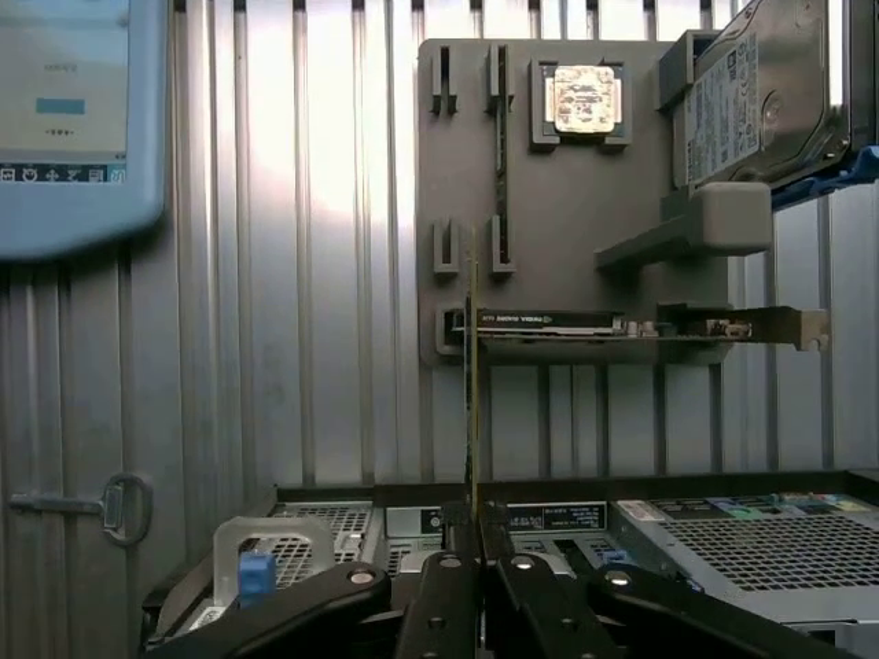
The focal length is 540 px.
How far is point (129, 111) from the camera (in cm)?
32.4
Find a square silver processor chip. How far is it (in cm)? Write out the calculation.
Pixel: (587, 99)
Opposite edges: (587, 66), (587, 133)
Size in the image = 133 - 66 = 67 px
Physical size: about 4.4 cm
Depth = focal length * physical size / size in the image = 540 * 4.4 / 67 = 35.5 cm
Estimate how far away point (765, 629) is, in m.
0.082
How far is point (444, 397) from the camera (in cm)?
36.2
